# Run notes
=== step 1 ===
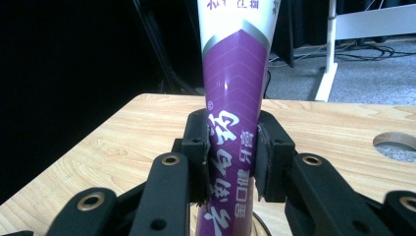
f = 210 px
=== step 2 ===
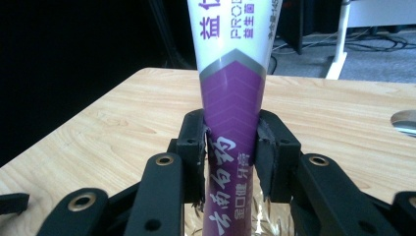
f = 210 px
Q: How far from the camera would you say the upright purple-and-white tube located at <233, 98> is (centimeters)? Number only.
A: 8
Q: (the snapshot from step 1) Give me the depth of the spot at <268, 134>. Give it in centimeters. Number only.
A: 8
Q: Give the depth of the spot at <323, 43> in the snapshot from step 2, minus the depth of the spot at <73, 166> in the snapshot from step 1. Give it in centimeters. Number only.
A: 137
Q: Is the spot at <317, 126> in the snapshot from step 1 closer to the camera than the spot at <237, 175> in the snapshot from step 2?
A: No.
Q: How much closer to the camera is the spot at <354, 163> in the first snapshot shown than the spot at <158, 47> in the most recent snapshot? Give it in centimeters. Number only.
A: 117
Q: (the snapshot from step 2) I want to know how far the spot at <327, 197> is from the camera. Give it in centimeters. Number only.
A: 5
